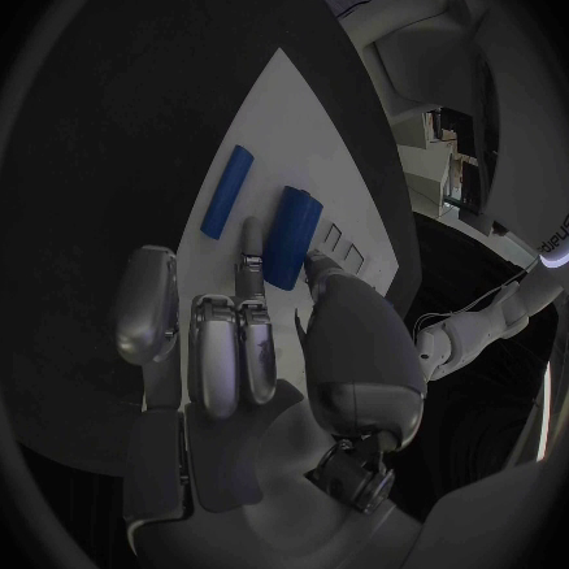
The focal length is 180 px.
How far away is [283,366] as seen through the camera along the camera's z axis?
22.7 centimetres

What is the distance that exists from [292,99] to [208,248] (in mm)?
117

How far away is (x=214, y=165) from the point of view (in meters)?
0.099

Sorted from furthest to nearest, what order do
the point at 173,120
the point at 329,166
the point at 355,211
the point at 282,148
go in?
the point at 355,211 > the point at 329,166 > the point at 282,148 > the point at 173,120

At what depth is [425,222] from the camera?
43.99 inches

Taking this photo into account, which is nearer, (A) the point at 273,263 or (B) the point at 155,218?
(B) the point at 155,218

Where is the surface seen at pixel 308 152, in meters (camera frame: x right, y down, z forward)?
(0.022, -0.091, 0.135)

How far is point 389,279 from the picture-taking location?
338mm

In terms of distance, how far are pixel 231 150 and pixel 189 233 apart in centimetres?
5.5

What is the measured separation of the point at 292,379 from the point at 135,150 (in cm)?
28.6

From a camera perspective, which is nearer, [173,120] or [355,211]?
[173,120]

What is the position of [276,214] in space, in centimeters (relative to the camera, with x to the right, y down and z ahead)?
(-0.7, -4.6, 13.9)

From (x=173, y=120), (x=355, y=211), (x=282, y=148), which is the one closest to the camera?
(x=173, y=120)

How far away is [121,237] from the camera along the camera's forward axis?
3.18 inches

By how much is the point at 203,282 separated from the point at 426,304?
1416 millimetres

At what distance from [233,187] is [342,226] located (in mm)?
135

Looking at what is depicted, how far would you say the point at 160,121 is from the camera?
0.232ft

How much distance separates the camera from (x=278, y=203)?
13.7 cm

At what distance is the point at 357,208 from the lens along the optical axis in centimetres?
19.7

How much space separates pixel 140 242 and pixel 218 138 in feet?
0.253

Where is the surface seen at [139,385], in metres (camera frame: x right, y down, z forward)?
(-0.140, 0.081, 0.124)

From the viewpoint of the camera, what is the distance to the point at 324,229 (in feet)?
0.577

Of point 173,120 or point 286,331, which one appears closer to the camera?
point 173,120
